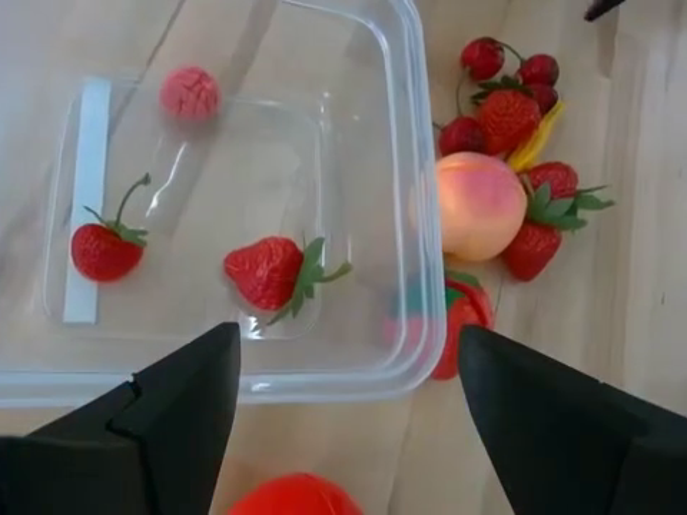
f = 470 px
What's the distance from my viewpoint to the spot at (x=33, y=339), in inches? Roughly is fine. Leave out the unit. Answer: 7
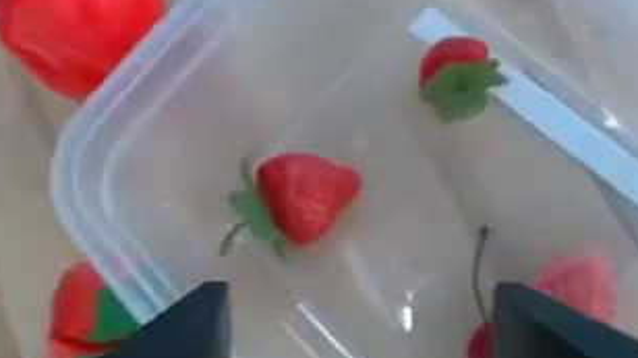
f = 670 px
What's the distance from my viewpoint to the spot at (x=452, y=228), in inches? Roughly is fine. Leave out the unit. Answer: 9
